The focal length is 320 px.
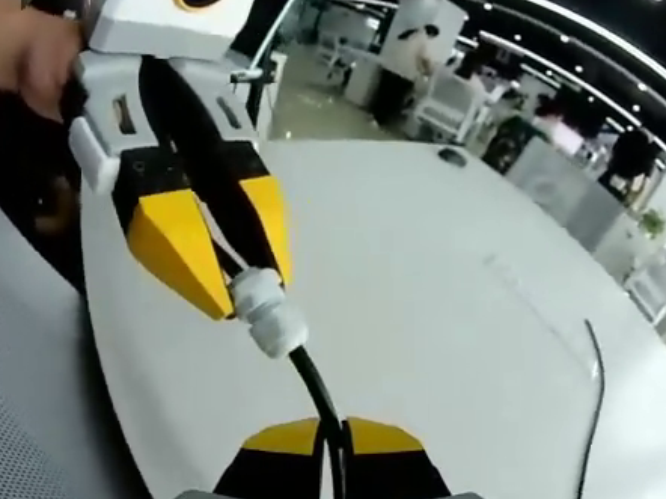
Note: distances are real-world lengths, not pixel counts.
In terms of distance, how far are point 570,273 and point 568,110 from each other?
9.773 ft

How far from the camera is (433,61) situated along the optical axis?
9.215 feet

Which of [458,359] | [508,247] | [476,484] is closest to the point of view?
[476,484]

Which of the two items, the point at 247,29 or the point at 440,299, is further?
the point at 247,29

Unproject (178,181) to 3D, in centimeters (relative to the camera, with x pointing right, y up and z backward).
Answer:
(-5.2, 2.4, -9.8)

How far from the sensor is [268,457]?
0.071 m

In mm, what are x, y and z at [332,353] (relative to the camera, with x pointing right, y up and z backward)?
(0, -102, -303)

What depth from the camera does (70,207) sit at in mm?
524

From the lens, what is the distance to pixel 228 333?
0.285 metres

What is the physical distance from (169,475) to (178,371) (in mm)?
94

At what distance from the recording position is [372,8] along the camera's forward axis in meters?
4.339

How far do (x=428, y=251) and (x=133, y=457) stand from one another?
1.546 ft

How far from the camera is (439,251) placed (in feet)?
1.650

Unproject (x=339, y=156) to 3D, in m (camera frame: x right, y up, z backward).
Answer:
(0.016, 0.202, -0.669)

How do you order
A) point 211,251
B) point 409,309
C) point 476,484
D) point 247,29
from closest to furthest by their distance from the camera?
point 211,251 < point 476,484 < point 409,309 < point 247,29

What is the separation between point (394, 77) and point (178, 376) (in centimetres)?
373.4

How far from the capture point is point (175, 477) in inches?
6.72

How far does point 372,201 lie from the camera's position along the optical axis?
55.9 cm

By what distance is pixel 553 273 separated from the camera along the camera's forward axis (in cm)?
59.7

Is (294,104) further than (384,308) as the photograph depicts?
Yes

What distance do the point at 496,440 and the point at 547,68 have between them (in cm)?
578.4

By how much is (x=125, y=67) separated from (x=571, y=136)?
3.615 meters
